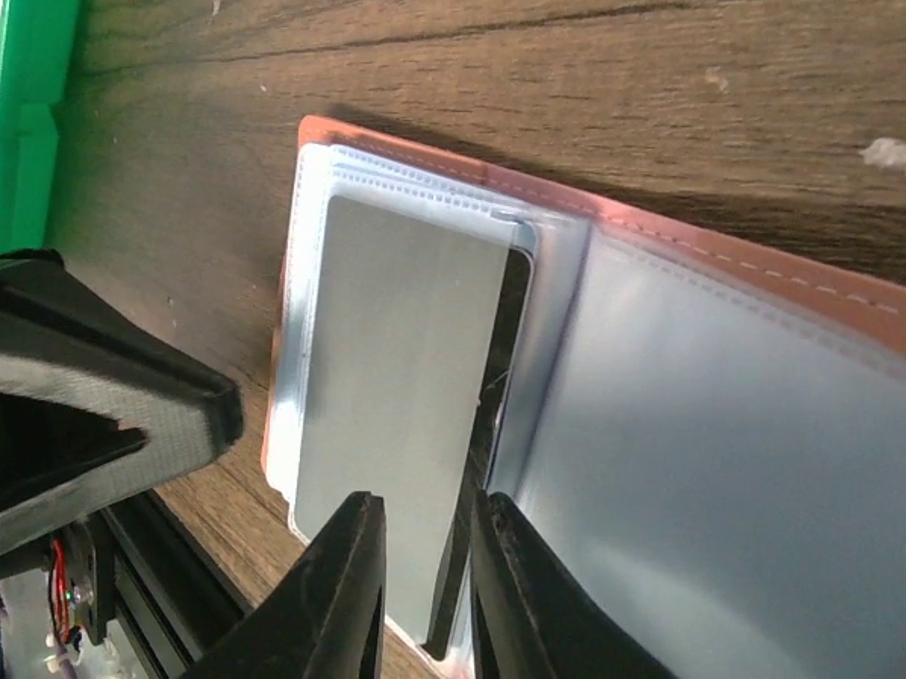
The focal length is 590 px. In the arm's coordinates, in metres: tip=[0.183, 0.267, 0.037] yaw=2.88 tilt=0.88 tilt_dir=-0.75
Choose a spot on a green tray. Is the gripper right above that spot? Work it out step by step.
Green tray: at (8, 5)
Where the gripper would land: (478, 509)
Offset right in the picture ≈ -0.242 m
Offset up in the picture ≈ 0.158 m
Picture right, in the arm's axes = (cos(yaw), sin(yaw)) = (cos(2.88), sin(2.88)) = (-0.966, 0.259)
Picture up, in the arm's axes = (-sin(yaw), cos(yaw)) = (-0.259, -0.966)
Move = offset right × picture right + offset up × picture up = -0.242 × (-0.966, 0.259) + 0.158 × (-0.259, -0.966) = (0.193, -0.215) m
New position = tip + move = (0.183, 0.267) + (0.193, -0.215) = (0.376, 0.052) m
Distance to move = √(0.193² + (-0.215)²) = 0.289 m
Lined up (within 0.02 m)? 0.289 ≥ 0.02, so no
